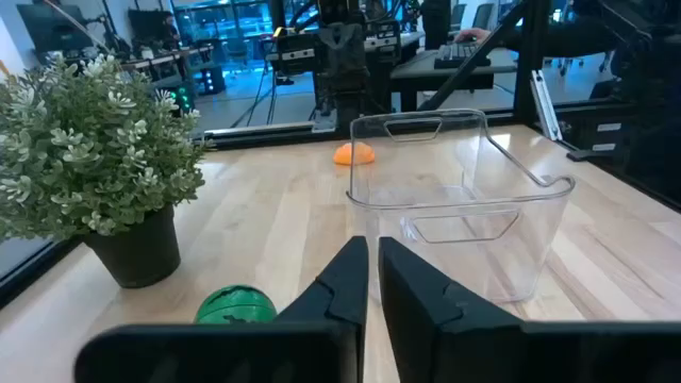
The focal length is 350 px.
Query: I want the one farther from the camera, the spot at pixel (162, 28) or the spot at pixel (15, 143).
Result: The spot at pixel (162, 28).
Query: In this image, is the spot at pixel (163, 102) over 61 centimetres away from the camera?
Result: No.
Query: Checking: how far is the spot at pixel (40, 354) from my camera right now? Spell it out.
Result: Twenty-nine centimetres.
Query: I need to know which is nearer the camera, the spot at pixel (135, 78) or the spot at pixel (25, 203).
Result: The spot at pixel (25, 203).
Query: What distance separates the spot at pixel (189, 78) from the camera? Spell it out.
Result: Four hundred forty-six centimetres.
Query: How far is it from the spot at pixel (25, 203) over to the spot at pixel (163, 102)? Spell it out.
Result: Thirteen centimetres.
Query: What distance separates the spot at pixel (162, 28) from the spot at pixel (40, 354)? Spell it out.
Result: Four hundred eighty-nine centimetres.
